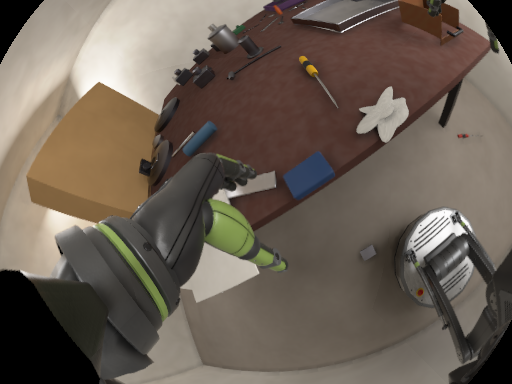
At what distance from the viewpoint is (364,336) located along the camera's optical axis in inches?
26.49

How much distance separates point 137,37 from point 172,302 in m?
2.522

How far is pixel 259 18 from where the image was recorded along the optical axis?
1.065 m

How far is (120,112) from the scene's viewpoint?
1.235 m

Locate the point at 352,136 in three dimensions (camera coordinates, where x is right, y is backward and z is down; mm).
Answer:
(238, -364, -137)

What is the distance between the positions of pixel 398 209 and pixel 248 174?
1110mm

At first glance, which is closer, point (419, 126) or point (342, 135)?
point (342, 135)

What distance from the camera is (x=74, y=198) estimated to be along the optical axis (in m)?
0.634

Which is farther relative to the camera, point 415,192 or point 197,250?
point 415,192

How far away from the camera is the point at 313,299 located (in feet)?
3.185

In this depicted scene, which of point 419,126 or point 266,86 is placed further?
point 419,126

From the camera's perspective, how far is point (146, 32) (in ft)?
3.560

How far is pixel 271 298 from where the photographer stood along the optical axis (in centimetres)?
114.0

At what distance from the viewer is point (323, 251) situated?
1046mm

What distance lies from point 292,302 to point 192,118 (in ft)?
4.582

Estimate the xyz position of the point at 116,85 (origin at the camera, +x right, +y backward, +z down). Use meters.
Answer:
(-1.844, -1.431, -1.408)

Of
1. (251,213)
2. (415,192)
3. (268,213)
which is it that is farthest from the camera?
(415,192)

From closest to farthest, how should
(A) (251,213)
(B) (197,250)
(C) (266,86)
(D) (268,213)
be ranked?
(B) (197,250) → (D) (268,213) → (A) (251,213) → (C) (266,86)

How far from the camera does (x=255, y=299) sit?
1.209 metres

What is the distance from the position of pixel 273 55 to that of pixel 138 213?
923mm

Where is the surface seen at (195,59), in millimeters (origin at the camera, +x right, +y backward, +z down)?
(-616, -1315, -1349)

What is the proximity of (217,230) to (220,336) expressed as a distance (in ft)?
6.093

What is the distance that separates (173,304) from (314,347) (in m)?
1.377
